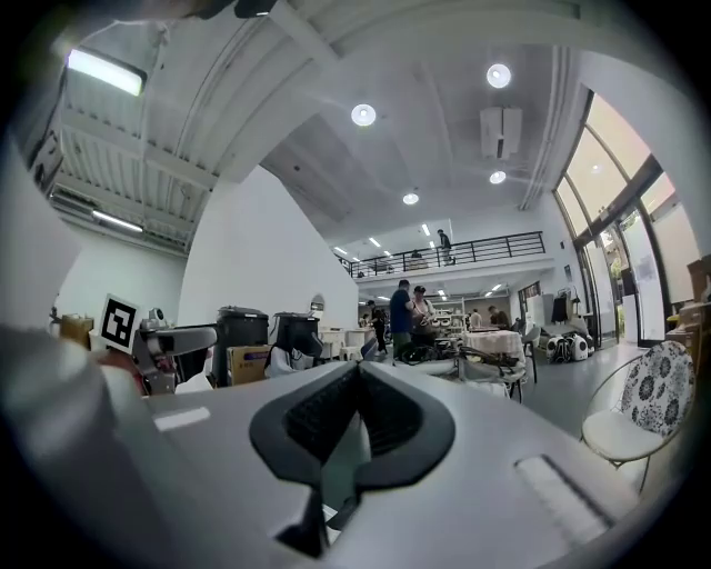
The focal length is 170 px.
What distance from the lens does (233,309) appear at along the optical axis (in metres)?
1.551

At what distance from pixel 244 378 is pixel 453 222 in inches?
286.67

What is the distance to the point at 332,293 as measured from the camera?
3.992 m

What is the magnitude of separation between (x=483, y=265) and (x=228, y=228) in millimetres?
6219

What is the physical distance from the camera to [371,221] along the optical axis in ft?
24.057

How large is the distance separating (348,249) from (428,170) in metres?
5.313

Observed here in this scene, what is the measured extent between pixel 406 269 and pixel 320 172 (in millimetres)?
4810

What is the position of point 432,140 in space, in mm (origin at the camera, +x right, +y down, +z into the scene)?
(2040, -3890, 3660)

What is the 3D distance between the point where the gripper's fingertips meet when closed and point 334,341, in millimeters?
3583

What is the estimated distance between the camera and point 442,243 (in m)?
5.673

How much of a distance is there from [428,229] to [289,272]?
6.098m

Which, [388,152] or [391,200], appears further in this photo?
[391,200]

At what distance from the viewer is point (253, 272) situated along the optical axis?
2.231m

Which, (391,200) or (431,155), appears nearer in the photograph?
(431,155)

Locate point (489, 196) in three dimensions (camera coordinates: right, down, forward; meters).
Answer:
(4.762, -3.073, 4.866)

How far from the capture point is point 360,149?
4.348 metres

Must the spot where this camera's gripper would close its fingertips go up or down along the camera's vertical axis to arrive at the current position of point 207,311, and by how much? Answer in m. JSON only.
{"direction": "down", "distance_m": 0.234}

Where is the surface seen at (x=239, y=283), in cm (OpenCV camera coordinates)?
(-163.6, 5.7, 199.6)

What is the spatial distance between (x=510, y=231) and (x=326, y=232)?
790.5cm

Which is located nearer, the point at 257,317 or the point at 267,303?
the point at 257,317

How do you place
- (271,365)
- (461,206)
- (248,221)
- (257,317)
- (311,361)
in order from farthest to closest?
1. (461,206)
2. (248,221)
3. (257,317)
4. (311,361)
5. (271,365)

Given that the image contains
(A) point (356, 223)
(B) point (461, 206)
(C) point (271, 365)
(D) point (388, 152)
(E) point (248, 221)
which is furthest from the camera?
(A) point (356, 223)

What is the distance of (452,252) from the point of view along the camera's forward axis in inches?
219.19

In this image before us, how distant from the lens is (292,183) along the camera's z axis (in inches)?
221.76

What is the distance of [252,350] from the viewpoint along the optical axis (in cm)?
140.8

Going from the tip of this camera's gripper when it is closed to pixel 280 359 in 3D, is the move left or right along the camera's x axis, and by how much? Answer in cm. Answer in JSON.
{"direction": "left", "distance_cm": 61.1}

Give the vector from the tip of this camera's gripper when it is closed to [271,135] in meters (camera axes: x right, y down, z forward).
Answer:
(-0.690, -1.201, 0.883)
